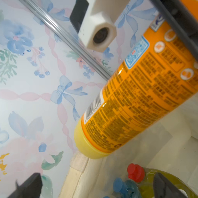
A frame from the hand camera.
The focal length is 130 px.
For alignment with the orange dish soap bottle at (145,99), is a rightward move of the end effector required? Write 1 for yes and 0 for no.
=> 1
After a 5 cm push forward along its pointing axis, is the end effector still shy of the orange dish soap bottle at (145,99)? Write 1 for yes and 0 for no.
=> 0
